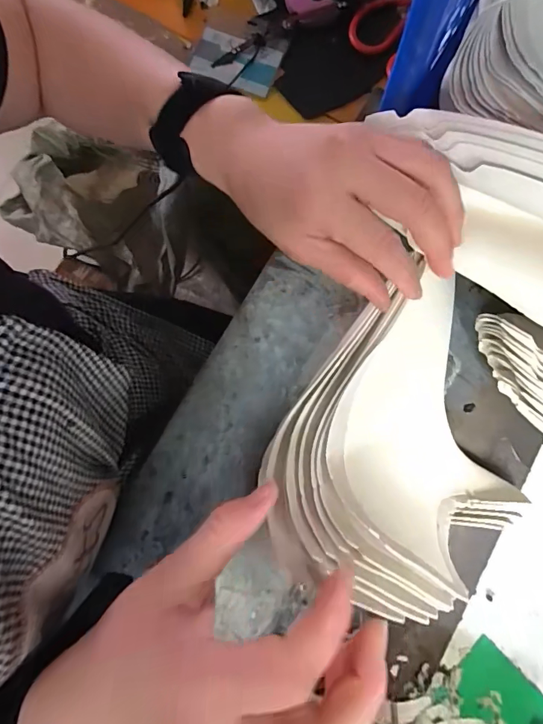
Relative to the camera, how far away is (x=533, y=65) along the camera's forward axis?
207mm

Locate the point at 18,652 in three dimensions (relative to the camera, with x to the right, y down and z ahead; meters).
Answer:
(-0.115, 0.126, 0.262)

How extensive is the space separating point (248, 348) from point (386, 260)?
7.07 inches

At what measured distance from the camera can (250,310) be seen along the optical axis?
362mm

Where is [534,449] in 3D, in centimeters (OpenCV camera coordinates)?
(20.1, 5.7, 33.3)

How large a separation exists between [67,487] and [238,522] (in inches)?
3.87

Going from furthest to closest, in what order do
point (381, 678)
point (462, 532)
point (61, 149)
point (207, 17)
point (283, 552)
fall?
point (61, 149) → point (207, 17) → point (462, 532) → point (283, 552) → point (381, 678)

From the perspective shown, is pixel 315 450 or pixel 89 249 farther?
pixel 89 249

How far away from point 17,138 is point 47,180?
0.113 m

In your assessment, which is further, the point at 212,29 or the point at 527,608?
the point at 212,29

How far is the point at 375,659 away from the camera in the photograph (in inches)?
8.25

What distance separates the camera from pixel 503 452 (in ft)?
1.101

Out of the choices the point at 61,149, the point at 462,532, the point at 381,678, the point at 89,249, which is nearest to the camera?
the point at 381,678

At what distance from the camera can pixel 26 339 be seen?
218mm

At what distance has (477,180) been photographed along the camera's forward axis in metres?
0.210

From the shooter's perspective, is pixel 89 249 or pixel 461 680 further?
pixel 89 249

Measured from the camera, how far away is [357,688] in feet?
0.669

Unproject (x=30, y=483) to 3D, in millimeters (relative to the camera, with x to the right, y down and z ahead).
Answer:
(-106, 47, 232)

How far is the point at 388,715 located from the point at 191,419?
0.239 metres

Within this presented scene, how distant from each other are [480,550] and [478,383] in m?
0.118

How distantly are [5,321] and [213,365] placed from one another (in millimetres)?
175

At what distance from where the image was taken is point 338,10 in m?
0.373

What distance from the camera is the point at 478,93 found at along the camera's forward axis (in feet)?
0.757
